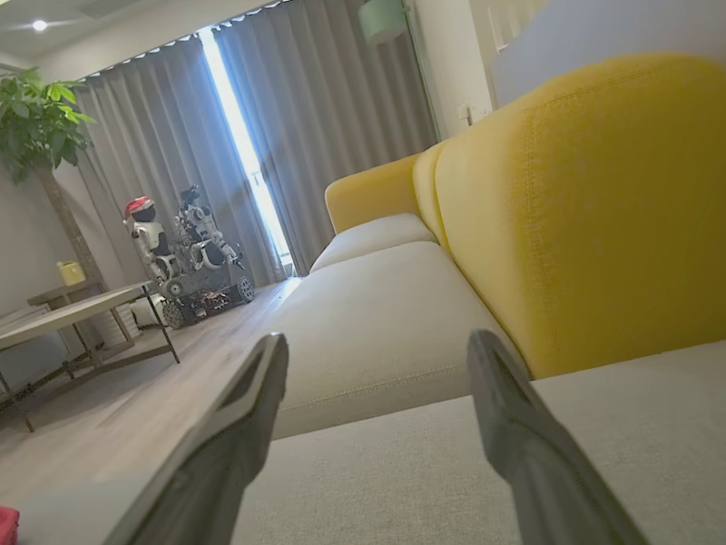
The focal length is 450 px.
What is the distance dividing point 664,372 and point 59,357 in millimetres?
3143

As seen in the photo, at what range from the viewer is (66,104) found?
3.42m

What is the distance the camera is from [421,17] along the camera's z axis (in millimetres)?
2969

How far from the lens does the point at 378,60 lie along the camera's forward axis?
11.988 feet

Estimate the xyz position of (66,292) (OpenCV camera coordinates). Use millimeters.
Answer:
(-1872, 125, 2836)

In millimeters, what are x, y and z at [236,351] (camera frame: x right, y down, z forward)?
(-653, 406, 2295)

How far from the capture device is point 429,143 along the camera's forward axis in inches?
147.13

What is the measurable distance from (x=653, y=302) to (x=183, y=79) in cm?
403.3

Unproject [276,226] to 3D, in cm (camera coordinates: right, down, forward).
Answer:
(-75.4, -39.4, 396.5)

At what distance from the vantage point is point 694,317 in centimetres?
55.8

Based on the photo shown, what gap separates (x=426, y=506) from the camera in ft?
1.05

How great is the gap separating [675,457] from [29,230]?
3.92 metres

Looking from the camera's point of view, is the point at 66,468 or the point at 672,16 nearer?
the point at 672,16

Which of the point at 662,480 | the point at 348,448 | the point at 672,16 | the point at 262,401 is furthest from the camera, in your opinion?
the point at 672,16

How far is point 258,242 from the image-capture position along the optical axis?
156.85 inches

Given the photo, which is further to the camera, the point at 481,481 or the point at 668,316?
the point at 668,316

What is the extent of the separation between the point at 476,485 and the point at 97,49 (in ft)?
14.81

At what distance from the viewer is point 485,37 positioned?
174.6 cm

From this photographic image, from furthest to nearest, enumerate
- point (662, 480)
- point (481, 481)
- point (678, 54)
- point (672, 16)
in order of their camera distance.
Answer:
point (672, 16) → point (678, 54) → point (481, 481) → point (662, 480)

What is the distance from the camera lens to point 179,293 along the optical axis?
135.58 inches

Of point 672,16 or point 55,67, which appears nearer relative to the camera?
point 672,16

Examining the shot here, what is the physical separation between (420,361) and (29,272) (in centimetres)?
338.9

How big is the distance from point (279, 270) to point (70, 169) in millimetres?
1924
